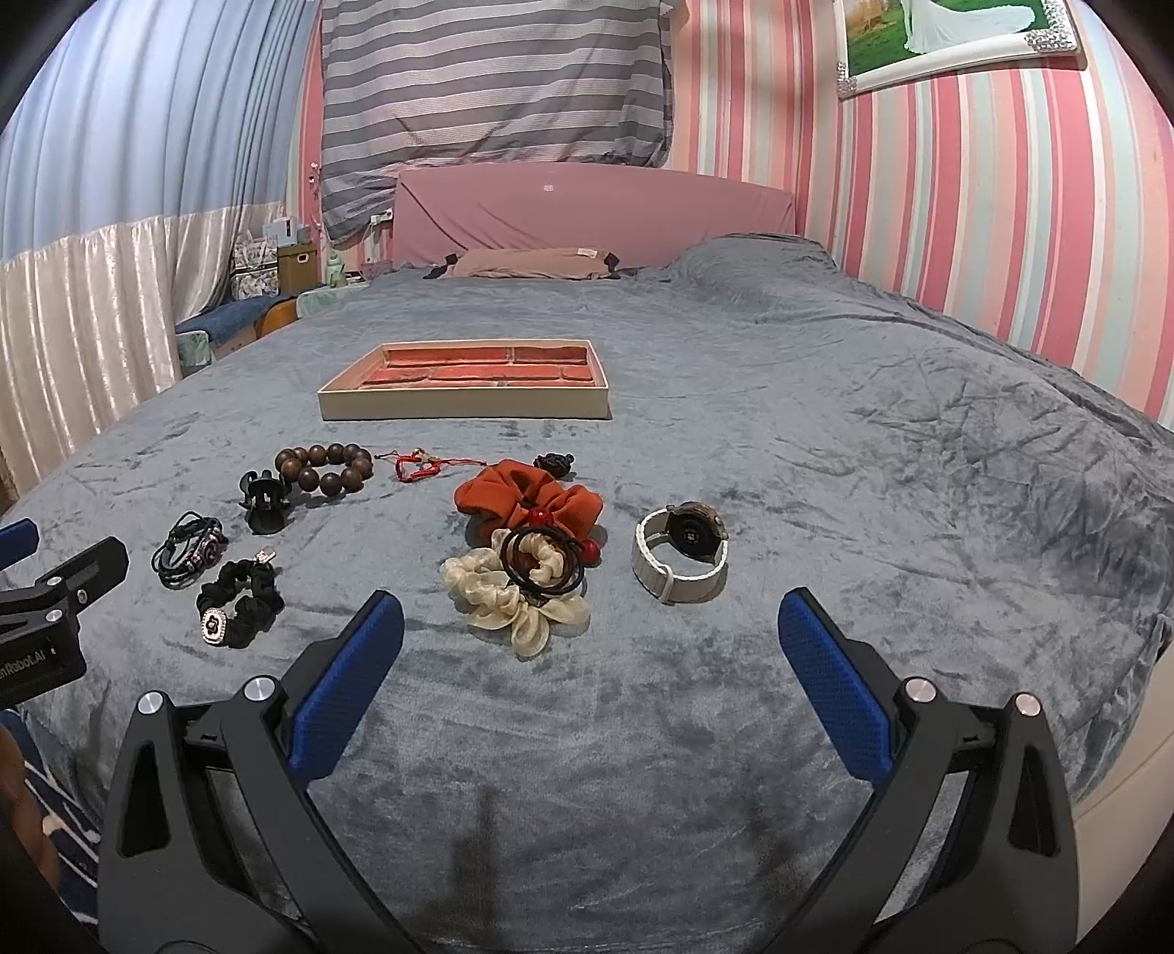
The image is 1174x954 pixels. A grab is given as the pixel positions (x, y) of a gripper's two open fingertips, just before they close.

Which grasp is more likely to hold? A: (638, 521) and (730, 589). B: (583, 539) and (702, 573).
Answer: A

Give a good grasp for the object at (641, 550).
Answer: [[619, 539], [739, 567]]

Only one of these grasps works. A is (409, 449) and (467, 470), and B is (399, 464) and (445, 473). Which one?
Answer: B

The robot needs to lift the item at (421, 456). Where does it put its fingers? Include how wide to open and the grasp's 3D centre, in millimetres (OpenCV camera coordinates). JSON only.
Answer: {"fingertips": [[392, 458], [450, 481]], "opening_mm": 72, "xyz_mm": [-142, 2, 366]}

